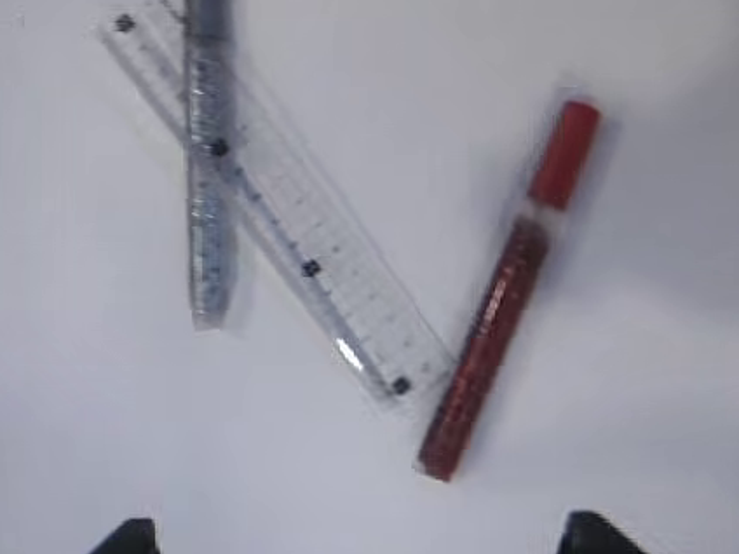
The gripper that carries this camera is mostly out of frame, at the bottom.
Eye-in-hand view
For the fingers to line up with the red pen at pixel column 499, row 316, the hand should shift 51 mm to the right.
The red pen at pixel column 499, row 316 lies ahead of the gripper tips, along the gripper axis, by 161 mm.
